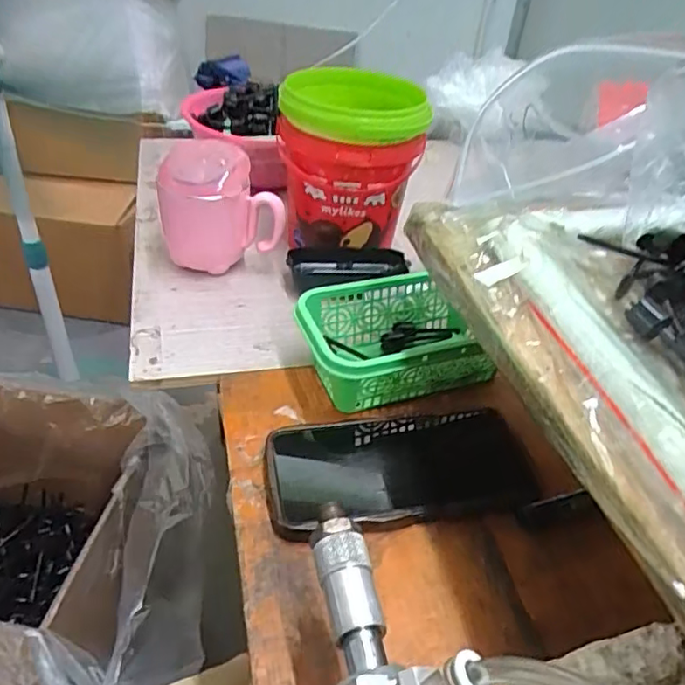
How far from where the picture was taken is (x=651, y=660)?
24.3cm

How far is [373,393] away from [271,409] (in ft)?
0.24

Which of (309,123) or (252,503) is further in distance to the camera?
(309,123)

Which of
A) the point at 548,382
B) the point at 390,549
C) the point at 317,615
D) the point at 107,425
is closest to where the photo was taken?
the point at 548,382

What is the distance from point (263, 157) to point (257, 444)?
1.180 ft

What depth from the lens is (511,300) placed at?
293mm

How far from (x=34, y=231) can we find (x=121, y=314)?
1.833ft

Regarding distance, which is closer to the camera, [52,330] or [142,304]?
[142,304]

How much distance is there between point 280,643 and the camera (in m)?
0.29

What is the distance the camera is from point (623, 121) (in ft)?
1.29

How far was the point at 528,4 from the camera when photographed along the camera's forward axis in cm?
151.3

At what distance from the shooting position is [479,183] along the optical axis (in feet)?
1.51

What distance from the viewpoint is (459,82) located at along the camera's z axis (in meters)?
0.88

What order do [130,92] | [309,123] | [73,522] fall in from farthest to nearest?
[130,92], [73,522], [309,123]

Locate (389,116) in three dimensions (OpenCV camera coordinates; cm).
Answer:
(3.8, -18.5, 47.8)

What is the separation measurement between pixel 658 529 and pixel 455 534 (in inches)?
6.52

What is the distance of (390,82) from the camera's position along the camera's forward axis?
1.905ft

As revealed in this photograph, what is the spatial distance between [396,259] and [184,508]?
1.127 feet

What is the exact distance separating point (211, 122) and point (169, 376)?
35.7cm

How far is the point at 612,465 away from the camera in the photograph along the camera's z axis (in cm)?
21.3

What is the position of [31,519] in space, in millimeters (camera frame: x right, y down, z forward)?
(-465, 265, 874)

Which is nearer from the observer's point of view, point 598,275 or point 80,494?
point 598,275

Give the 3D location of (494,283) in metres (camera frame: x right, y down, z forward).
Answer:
(0.079, -0.031, 0.306)
